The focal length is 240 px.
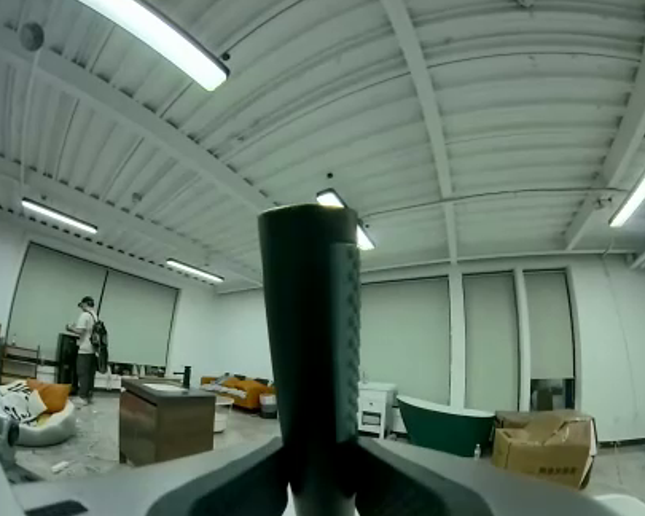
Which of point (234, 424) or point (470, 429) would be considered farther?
point (234, 424)

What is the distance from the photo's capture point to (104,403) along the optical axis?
8.077ft

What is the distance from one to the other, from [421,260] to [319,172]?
2226 millimetres

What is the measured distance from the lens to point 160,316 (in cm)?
477.9

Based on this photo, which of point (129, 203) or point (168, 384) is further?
point (129, 203)

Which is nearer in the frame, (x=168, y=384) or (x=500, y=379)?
(x=168, y=384)

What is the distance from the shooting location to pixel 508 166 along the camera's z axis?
6.773 ft

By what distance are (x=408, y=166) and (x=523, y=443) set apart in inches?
106.93

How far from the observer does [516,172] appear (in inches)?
82.85

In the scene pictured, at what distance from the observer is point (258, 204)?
2.799m

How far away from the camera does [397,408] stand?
301.7 centimetres

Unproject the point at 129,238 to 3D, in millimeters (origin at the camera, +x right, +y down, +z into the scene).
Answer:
(-3492, -532, 3790)

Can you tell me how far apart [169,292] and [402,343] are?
5.218 m

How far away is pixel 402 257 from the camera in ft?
12.994

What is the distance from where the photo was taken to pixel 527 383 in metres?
2.385

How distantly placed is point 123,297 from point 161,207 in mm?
2738

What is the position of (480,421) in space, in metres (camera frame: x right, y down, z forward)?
(1.862, 1.774, 2.044)

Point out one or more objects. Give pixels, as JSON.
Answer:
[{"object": "handle", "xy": [308, 370]}]
